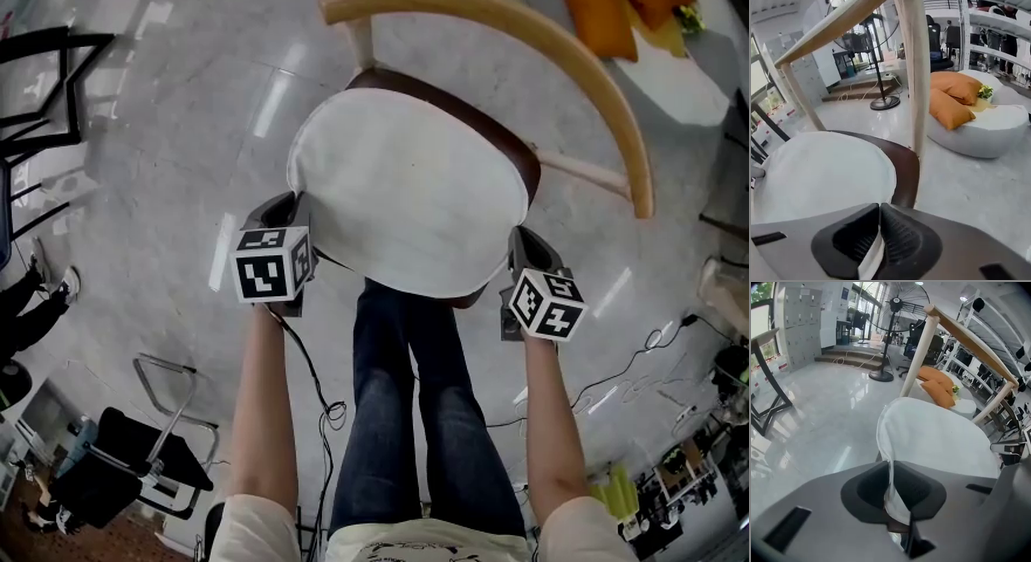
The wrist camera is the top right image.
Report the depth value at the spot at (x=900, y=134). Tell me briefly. Roughly 92.2 centimeters.
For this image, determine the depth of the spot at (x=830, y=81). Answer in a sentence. I'd estimate 241.9 centimeters.
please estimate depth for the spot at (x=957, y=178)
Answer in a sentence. The spot at (x=957, y=178) sits about 54.9 centimeters away.
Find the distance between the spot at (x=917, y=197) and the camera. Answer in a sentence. The depth is 51.9 centimeters.
